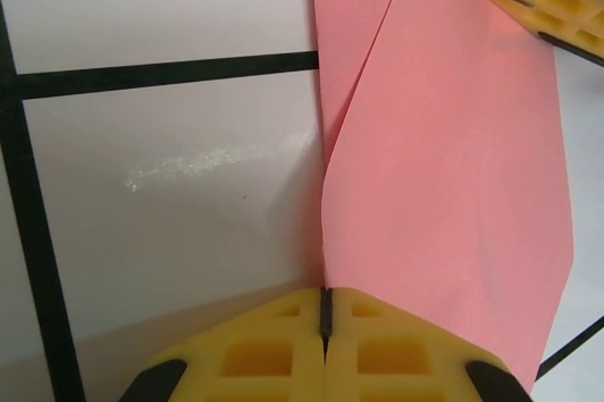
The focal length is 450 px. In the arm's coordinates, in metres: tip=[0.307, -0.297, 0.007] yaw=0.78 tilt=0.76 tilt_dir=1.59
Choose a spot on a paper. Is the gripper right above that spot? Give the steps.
Paper: at (446, 157)
Going straight down, the gripper lands at: (319, 307)
Offset right in the picture ≈ 0.039 m
Offset up in the picture ≈ 0.033 m
Picture right, in the arm's axes = (cos(yaw), sin(yaw)) = (cos(0.78), sin(0.78)) = (0.711, 0.703)
Picture up, in the arm's axes = (-sin(yaw), cos(yaw)) = (-0.703, 0.711)
Move = offset right · picture right + offset up · picture up = 0.039 · (0.711, 0.703) + 0.033 · (-0.703, 0.711) = (0.005, 0.051) m
Goal = tip + move = (0.307, -0.297) + (0.005, 0.051) = (0.312, -0.246) m
Length of the move = √(0.005² + 0.051²) = 0.051 m
Lined up (within 0.02 m)? 0.051 ≥ 0.02, so no
